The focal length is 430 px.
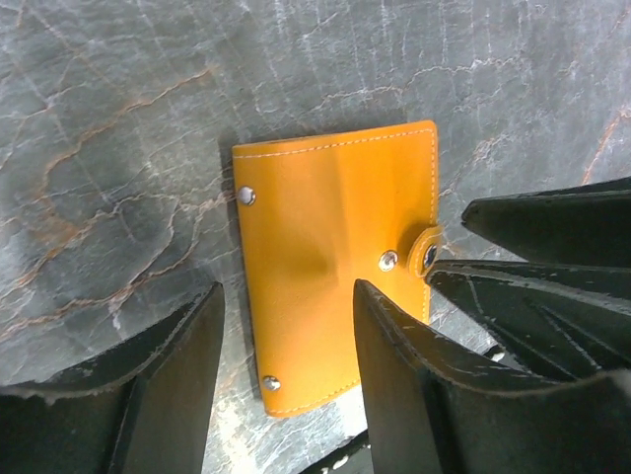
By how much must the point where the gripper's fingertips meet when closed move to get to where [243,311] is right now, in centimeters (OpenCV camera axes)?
(-1.7, 0.9, 1.0)

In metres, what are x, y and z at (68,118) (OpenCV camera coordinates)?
(-0.069, -0.033, 0.114)

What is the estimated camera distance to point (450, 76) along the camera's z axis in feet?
0.64

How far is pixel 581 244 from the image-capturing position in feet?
0.53

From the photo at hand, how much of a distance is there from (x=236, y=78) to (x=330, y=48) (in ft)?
0.13

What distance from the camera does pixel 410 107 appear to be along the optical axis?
18.5cm

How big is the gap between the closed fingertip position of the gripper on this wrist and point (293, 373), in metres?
0.04

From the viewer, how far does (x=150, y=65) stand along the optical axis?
0.405 feet

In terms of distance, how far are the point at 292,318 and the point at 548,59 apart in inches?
7.81

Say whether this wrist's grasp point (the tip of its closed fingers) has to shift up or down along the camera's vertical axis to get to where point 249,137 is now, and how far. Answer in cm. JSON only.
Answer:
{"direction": "up", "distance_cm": 5.3}

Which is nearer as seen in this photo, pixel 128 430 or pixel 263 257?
pixel 128 430

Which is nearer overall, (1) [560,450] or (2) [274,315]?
(1) [560,450]

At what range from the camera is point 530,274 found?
138 millimetres

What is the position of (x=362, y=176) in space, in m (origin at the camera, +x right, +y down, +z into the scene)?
(0.017, -0.022, 0.155)

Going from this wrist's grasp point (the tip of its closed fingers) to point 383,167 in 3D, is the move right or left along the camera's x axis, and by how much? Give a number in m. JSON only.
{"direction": "right", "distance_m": 0.035}

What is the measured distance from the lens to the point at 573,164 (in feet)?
0.89

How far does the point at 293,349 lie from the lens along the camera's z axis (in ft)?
0.52

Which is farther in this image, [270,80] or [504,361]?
[504,361]

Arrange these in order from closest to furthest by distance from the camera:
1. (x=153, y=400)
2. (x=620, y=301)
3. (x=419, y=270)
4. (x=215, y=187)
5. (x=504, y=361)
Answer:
1. (x=153, y=400)
2. (x=620, y=301)
3. (x=215, y=187)
4. (x=419, y=270)
5. (x=504, y=361)

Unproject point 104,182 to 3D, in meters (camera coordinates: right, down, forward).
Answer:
(-0.063, -0.016, 0.123)

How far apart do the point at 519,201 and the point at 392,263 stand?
2.07 inches

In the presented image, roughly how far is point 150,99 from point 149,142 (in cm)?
1.3

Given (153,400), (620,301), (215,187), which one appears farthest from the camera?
(215,187)

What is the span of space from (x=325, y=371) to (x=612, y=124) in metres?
0.26

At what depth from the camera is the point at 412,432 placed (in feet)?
0.25

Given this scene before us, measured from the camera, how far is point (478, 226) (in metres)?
0.18

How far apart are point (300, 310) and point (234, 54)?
9.0cm
